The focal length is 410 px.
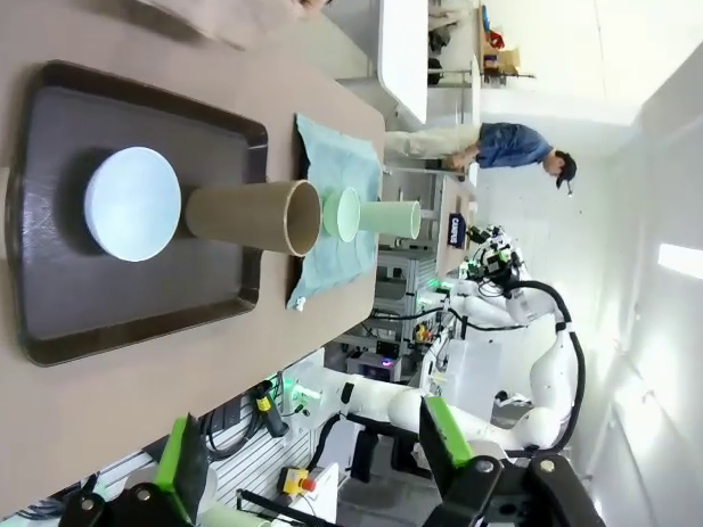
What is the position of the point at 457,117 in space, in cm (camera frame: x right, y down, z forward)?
(101.4, -139.5, 370.9)

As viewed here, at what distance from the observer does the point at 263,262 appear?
686 mm

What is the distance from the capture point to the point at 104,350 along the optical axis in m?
0.372

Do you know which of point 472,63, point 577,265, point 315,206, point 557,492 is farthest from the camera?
point 577,265

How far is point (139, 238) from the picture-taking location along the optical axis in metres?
0.394

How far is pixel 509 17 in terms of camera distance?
387.4 centimetres

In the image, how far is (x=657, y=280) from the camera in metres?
2.877

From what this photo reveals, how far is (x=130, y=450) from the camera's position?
43.6 centimetres

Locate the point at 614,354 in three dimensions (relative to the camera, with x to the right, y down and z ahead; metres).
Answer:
(2.696, 0.921, 3.573)

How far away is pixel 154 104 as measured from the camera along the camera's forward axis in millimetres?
419

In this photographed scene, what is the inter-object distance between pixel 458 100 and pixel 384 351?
2529mm

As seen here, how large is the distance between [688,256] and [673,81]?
1499mm

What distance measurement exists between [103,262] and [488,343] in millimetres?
2585

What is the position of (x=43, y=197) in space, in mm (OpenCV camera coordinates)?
(-293, -64, 314)

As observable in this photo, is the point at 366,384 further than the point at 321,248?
Yes

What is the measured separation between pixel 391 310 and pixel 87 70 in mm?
2435

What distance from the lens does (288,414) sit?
106.0 cm

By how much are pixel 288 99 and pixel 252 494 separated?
2.637ft

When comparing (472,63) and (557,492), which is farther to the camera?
(472,63)

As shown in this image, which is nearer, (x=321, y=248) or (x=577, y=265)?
(x=321, y=248)

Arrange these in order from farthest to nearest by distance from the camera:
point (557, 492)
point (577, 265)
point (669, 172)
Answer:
point (577, 265), point (669, 172), point (557, 492)

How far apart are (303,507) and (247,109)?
41.78 inches

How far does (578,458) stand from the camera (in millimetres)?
3749
